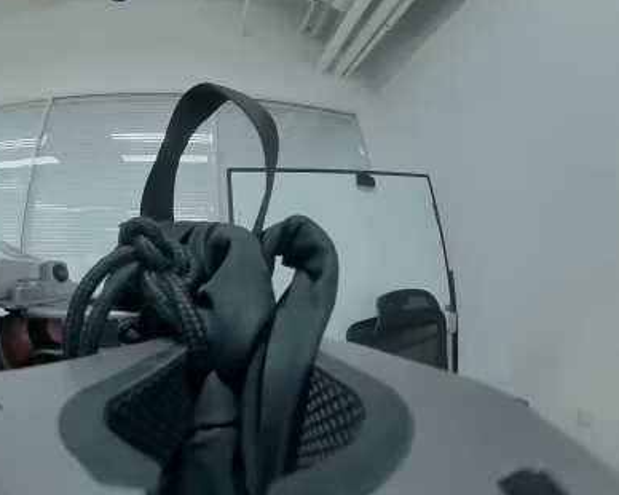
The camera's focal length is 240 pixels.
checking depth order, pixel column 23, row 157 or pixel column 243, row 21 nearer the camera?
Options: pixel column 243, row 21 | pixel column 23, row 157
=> pixel column 23, row 157
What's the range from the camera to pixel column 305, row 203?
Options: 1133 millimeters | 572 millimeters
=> 1133 millimeters
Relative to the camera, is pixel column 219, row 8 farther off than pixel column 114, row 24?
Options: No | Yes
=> Yes
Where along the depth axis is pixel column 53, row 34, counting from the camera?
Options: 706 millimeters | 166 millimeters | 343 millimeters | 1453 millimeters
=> 706 millimeters
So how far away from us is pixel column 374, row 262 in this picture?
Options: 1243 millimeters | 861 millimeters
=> 1243 millimeters
